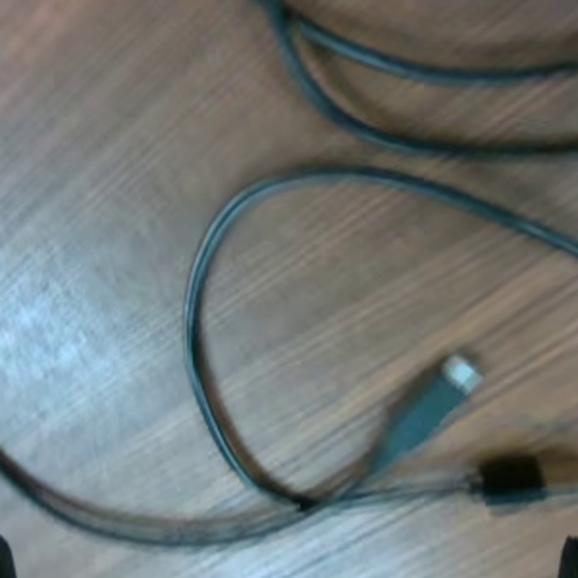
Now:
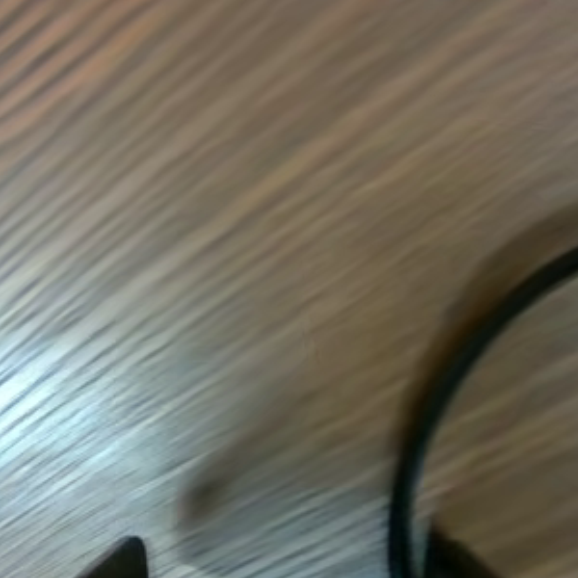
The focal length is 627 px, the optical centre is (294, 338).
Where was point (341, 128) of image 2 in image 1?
[132, 147]
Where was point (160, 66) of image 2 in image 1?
[38, 115]
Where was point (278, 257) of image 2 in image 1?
[109, 214]
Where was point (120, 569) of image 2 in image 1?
on the gripper
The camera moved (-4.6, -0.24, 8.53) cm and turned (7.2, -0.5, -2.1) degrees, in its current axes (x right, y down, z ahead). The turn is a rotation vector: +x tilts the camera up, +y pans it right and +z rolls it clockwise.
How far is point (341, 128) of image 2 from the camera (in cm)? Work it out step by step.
Same point in image 1: (132, 147)
Lens distortion: small
With the camera's turn undone = (132, 147) rotated by (-7.2, 0.5, 2.1) degrees = (148, 225)
Shift in x = 148 − 341 = -193 px
Pixels from centre = 148 − 294 = -146 px
Depth = (focal length × move right − pixels from centre × move ahead) ÷ shift = (627 × (-4.6) − (-146) × 8.53) ÷ (-193) = (-2884.2 − (-1245.38)) ÷ (-193) = -1638.82 ÷ (-193) = 8.5 cm
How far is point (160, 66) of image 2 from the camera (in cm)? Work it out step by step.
Same point in image 1: (38, 115)
Lens distortion: small
With the camera's turn undone = (38, 115) rotated by (-7.2, 0.5, 2.1) degrees = (60, 192)
Shift in y = 192 − 66 = 126 px
Pixels from centre = 192 − 338 = -146 px
Depth = (focal length × move down − pixels from centre × move ahead) ÷ shift = (627 × (-0.24) − (-146) × 8.53) ÷ 126 = (-150.48 − (-1245.38)) ÷ 126 = 1094.9 ÷ 126 = 8.7 cm
